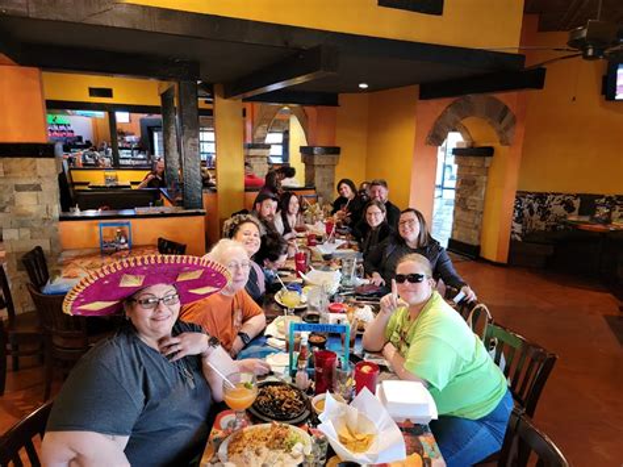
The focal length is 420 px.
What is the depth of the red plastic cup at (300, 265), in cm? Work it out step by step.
Endpoints: (299, 251), (301, 275)
True size ≈ 19.8 cm
Apparent size = √((301 − 299)² + (275 − 251)²) = 24 px
Depth = focal length × true size ÷ apparent size = 420 × 19.8 ÷ 24 = 346.5 cm
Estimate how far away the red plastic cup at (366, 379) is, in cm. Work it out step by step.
Endpoints: (371, 362), (371, 392)
True size ≈ 12.9 cm
Apparent size = 392 − 362 = 30 px
Depth = focal length × true size ÷ apparent size = 420 × 12.9 ÷ 30 = 180.6 cm
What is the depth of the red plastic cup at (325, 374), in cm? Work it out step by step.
Endpoints: (324, 349), (324, 393)
True size ≈ 19.2 cm
Apparent size = 393 − 349 = 44 px
Depth = focal length × true size ÷ apparent size = 420 × 19.2 ÷ 44 = 183.3 cm
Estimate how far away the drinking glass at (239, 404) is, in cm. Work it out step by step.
Endpoints: (239, 372), (239, 429)
True size ≈ 22.5 cm
Apparent size = 429 − 372 = 57 px
Depth = focal length × true size ÷ apparent size = 420 × 22.5 ÷ 57 = 165.8 cm
